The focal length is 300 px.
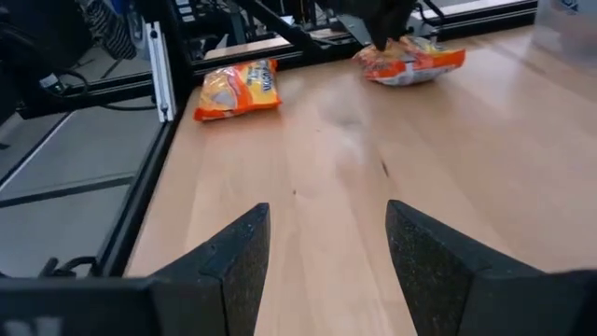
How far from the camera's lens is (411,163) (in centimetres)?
28.2

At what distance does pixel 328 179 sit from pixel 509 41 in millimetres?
402

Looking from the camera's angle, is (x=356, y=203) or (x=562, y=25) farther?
(x=562, y=25)

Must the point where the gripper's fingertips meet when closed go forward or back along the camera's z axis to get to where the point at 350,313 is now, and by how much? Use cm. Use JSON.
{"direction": "forward", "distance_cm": 7.6}

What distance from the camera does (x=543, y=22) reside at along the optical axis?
0.419 metres

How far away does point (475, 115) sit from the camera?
32.8 centimetres

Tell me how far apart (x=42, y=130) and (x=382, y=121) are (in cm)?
282.1

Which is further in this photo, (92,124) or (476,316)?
(92,124)

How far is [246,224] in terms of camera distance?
3.39 inches

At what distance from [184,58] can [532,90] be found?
18.56 inches

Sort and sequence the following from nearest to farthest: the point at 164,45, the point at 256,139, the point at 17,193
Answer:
the point at 256,139 < the point at 164,45 < the point at 17,193

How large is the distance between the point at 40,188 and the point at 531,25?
7.236 ft

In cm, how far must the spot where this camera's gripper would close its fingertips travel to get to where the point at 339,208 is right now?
14.6

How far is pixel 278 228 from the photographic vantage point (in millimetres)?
246

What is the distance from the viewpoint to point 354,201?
25.6cm

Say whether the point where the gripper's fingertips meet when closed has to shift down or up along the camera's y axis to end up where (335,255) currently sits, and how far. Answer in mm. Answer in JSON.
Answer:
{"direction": "down", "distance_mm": 44}

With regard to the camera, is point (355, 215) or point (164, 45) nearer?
point (355, 215)

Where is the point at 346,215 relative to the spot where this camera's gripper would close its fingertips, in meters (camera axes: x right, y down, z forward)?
(0.028, 0.019, 0.136)

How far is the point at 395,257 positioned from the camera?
0.321ft

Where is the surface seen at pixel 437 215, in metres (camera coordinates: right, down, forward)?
(0.107, 0.036, 0.232)

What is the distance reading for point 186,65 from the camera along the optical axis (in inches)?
18.73

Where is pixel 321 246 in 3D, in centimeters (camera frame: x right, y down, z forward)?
(1.6, 5.8, 22.6)

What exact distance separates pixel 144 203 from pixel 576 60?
542 mm

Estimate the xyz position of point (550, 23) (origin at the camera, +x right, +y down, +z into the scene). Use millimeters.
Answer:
(340, -195, 407)

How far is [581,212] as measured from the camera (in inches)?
8.49

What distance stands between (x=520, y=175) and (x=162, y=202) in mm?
320

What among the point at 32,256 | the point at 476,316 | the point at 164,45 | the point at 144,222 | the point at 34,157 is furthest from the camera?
the point at 34,157
